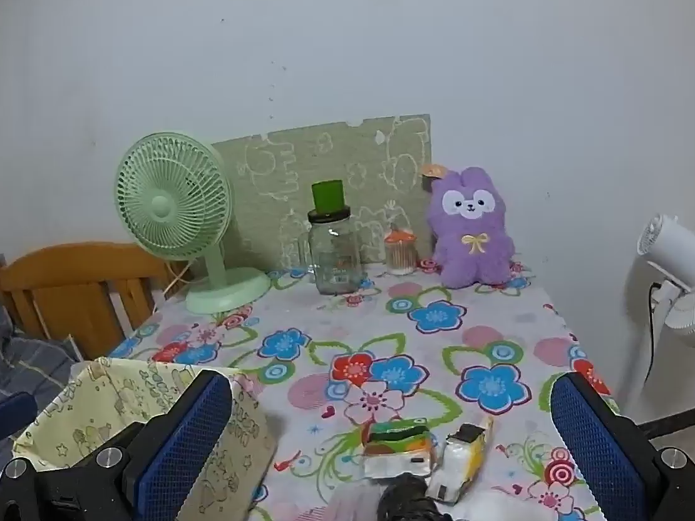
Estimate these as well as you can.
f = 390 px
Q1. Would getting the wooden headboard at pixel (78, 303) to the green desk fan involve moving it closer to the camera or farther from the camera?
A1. Closer.

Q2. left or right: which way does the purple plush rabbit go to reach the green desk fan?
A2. Left.

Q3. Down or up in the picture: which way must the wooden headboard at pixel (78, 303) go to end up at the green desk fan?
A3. Up.

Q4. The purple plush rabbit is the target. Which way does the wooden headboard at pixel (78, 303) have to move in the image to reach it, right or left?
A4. Right.

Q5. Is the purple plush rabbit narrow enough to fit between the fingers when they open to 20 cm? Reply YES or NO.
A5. YES.

